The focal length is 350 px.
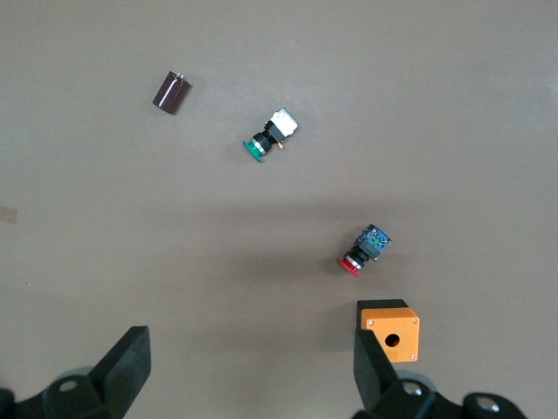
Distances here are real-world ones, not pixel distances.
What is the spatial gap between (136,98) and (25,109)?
0.164 m

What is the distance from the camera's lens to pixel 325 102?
506 millimetres

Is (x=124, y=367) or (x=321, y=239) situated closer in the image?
(x=124, y=367)

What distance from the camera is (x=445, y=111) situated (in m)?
0.510

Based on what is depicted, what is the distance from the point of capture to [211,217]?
53.4 centimetres

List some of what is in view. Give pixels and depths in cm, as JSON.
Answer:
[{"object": "orange box", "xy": [389, 330], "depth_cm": 50.7}]

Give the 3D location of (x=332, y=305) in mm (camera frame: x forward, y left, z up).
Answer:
(564, -86, -155)

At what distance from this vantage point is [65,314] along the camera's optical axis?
561 millimetres

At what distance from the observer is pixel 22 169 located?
518 millimetres

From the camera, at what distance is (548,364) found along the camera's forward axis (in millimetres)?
586

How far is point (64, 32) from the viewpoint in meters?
0.484

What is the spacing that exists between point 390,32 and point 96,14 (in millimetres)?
413

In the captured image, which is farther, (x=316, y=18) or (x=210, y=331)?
(x=210, y=331)

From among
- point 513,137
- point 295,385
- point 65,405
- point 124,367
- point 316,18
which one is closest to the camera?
point 65,405

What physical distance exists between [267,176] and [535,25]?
0.435 m

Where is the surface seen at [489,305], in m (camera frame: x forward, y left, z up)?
(0.566, -0.343, -0.157)

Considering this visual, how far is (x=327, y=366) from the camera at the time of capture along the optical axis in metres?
0.583

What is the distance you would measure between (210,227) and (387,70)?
13.67 inches
